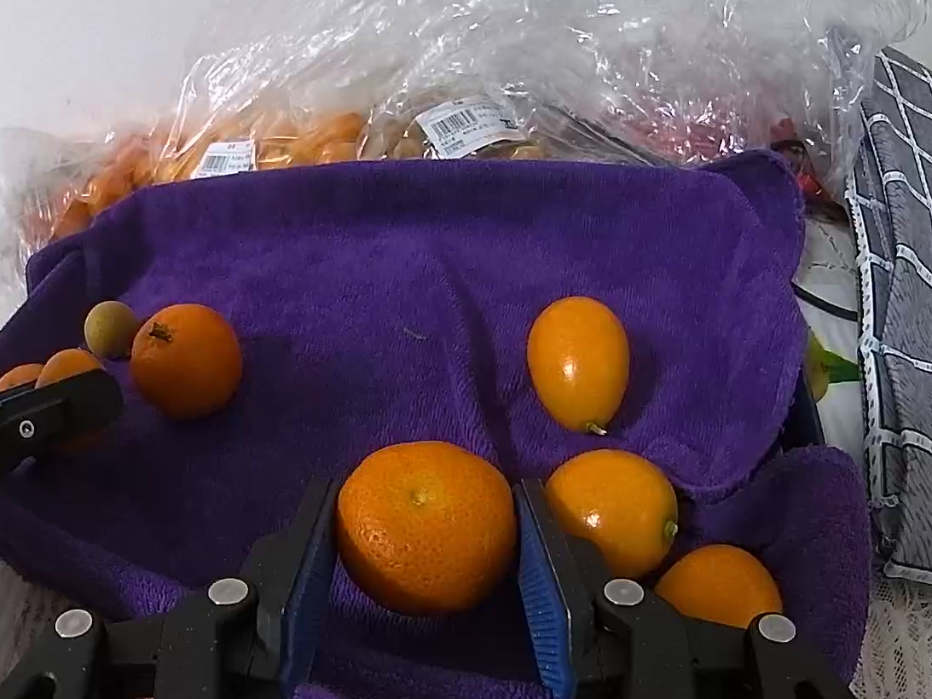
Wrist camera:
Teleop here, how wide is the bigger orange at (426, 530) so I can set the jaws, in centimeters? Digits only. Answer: 3.6
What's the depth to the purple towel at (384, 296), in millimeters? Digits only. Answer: 214
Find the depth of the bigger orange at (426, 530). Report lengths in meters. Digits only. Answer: 0.096
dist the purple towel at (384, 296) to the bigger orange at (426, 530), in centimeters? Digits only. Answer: 13.3
